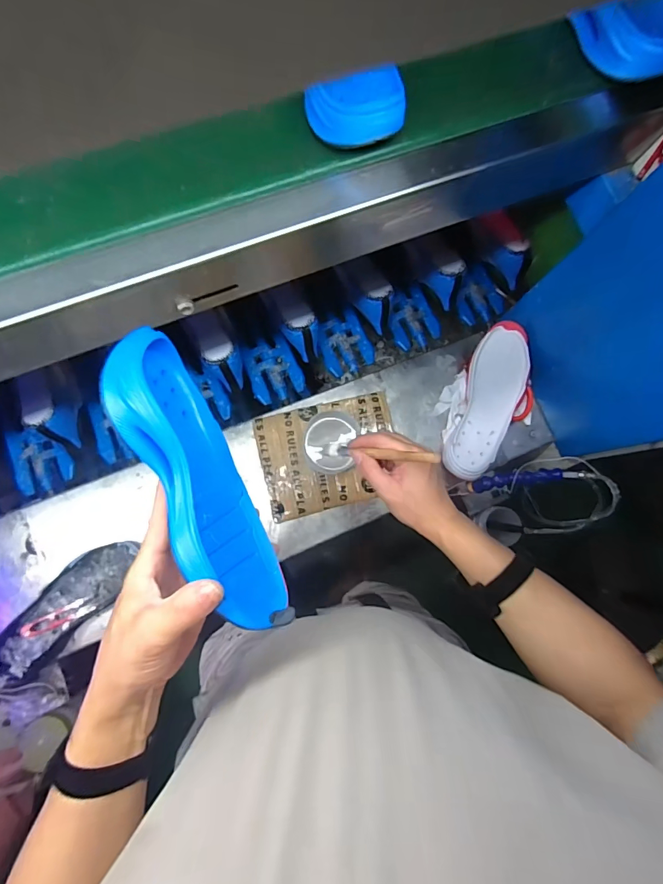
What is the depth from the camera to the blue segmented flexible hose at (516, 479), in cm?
67.9
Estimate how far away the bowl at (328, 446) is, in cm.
68.6
